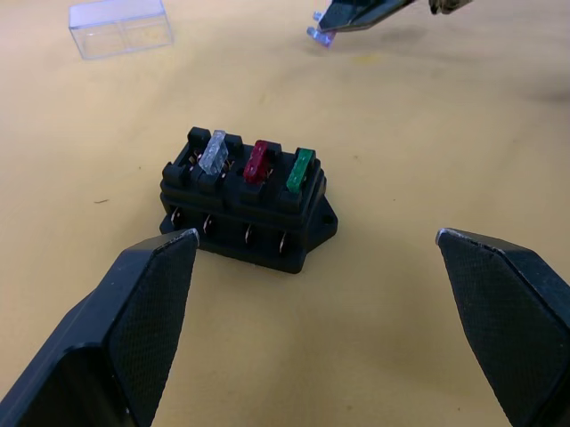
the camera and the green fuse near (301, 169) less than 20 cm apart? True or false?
true

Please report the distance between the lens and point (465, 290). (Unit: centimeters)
9 cm

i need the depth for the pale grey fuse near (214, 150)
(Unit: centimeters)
13 cm

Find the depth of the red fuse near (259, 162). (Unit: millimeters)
131 mm

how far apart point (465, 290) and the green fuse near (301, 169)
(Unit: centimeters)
7 cm

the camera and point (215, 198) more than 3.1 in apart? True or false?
true

